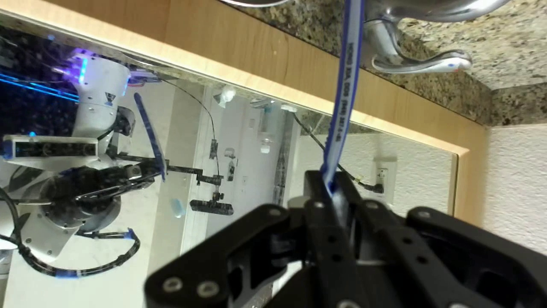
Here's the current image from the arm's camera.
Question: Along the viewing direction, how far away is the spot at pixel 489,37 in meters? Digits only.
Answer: 0.422

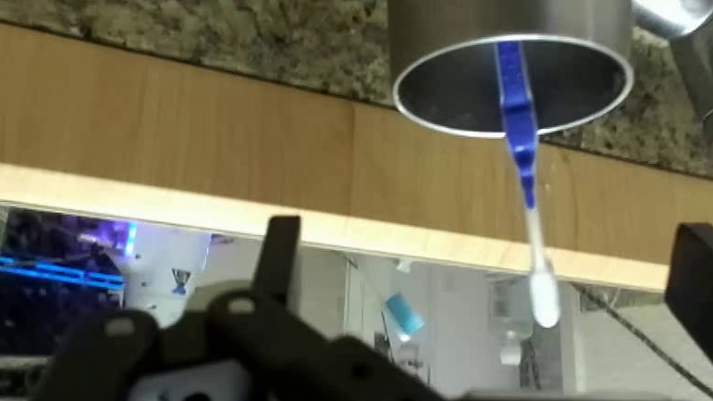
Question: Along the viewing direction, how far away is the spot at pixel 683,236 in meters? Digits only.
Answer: 0.155

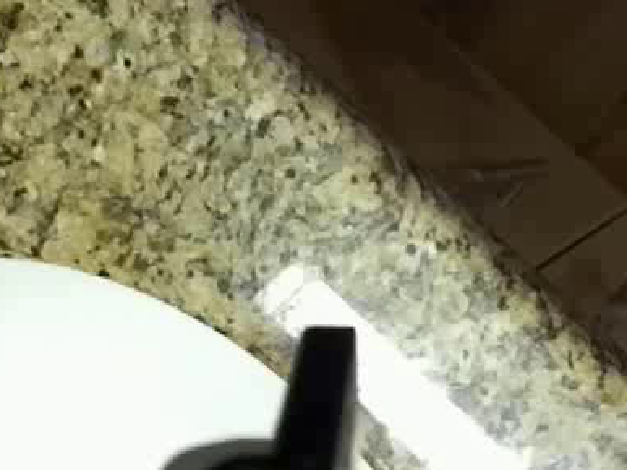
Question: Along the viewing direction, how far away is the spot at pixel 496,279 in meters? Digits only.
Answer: 0.444

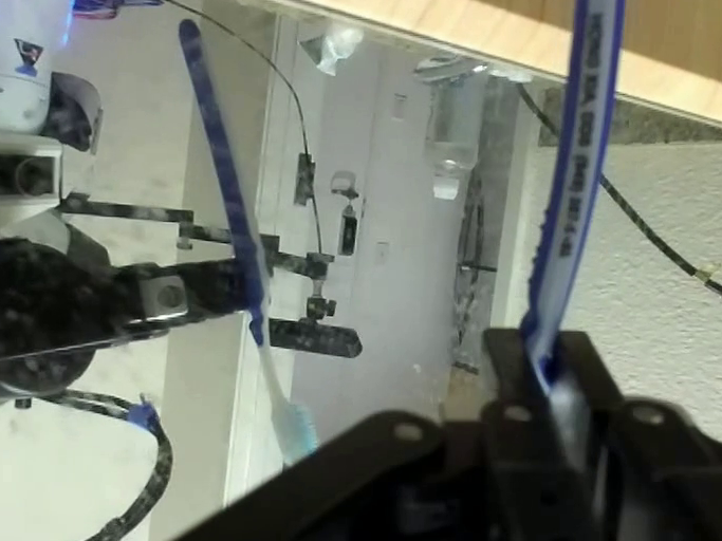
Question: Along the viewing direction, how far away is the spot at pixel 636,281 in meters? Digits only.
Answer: 0.794

